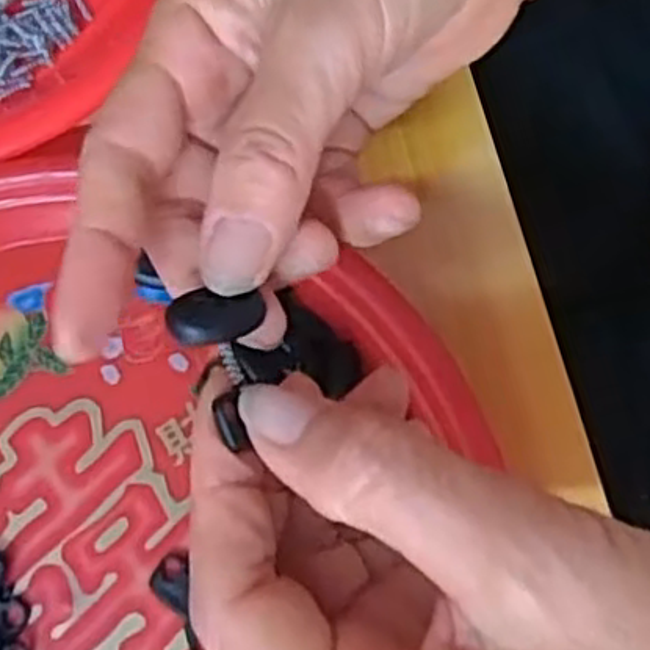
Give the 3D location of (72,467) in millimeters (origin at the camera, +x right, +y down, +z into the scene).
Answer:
(-74, 40, 292)

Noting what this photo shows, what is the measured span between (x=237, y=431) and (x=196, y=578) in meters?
0.028

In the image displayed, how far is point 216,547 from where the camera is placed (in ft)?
0.638

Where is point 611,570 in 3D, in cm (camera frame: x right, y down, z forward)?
(4.8, 4.0, 18.0)

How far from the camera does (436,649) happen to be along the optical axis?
0.186 meters

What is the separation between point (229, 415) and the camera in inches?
8.03

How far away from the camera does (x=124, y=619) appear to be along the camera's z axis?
0.286m

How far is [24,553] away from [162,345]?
7.0 centimetres

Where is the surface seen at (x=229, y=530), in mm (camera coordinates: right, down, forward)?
(-19, 38, 196)

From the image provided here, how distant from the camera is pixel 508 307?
30.7cm

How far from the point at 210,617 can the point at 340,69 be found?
11.2 cm

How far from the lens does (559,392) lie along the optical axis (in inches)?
12.10

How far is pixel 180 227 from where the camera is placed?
0.760ft

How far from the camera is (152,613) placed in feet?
0.941

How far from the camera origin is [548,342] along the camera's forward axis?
307mm
